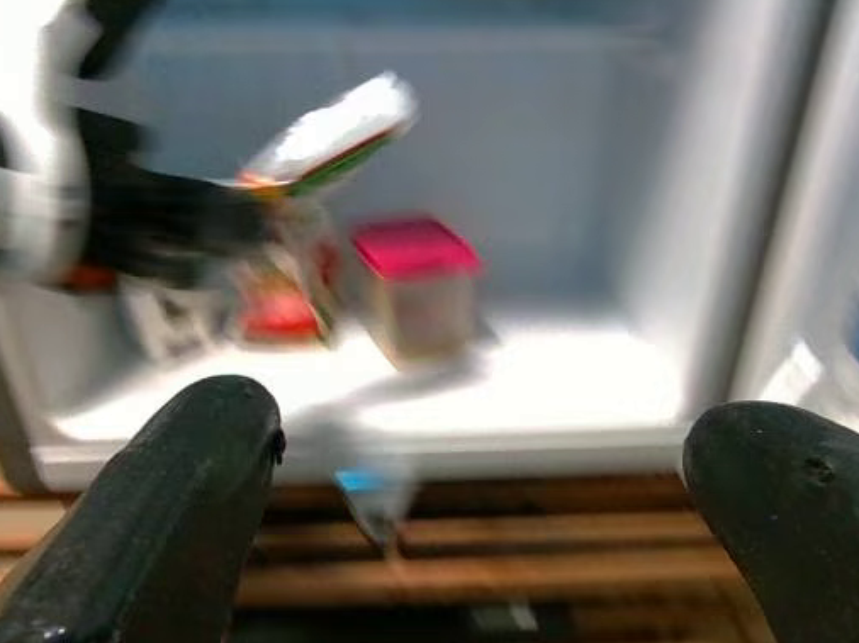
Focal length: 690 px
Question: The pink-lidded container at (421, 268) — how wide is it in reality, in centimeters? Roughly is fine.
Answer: 7 cm

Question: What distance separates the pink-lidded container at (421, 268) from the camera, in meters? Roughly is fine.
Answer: 0.40 m

